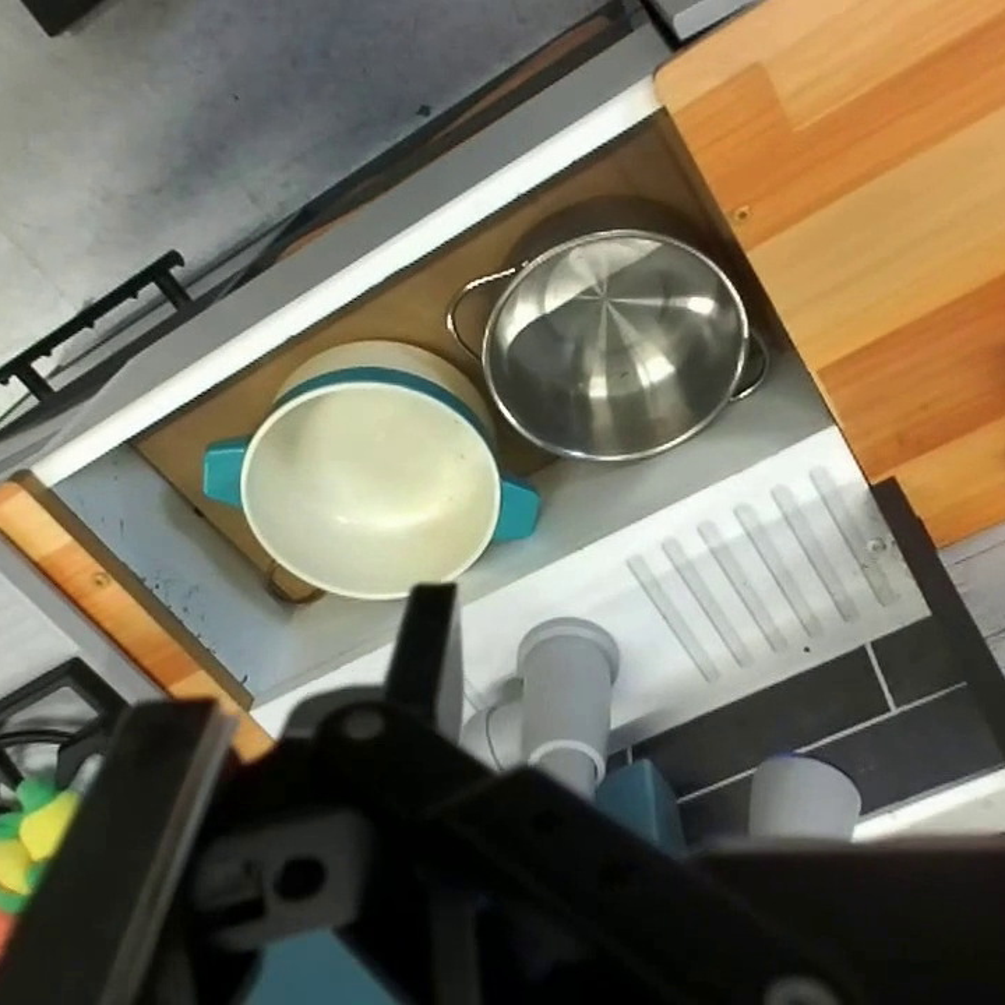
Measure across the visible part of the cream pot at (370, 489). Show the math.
Physical span ≈ 13.3 cm
Edges: (255, 537), (488, 412)
Apparent span = √((488 − 255)² + (537 − 412)²) = 264 px
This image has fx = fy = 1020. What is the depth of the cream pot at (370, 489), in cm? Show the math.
Depth = focal length × physical span / apparent span = 1020 × 13.3 / 264 = 51.4 cm
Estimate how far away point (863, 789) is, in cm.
43.6
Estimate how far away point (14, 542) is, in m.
0.477
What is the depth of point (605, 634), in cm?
49.9
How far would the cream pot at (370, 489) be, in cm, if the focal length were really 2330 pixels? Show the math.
Depth = focal length × physical span / apparent span = 2330 × 13.3 / 264 = 117.4 cm
